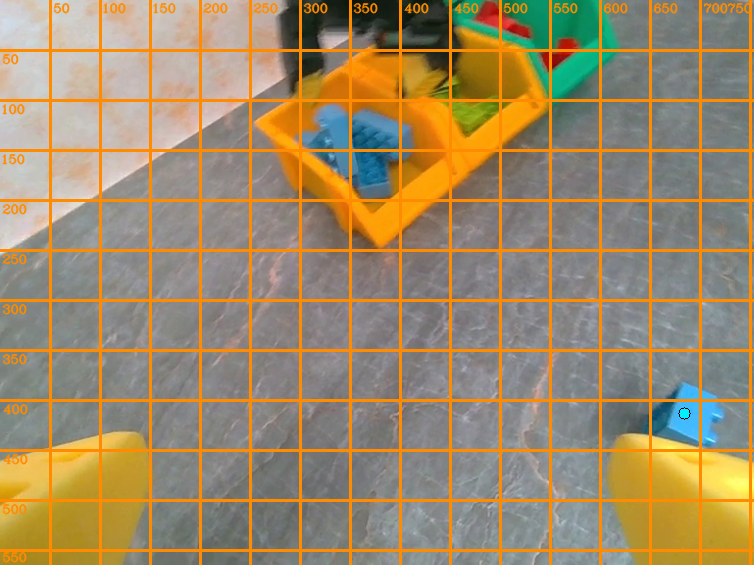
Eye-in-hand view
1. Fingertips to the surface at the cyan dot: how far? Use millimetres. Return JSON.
{"result_mm": 251}
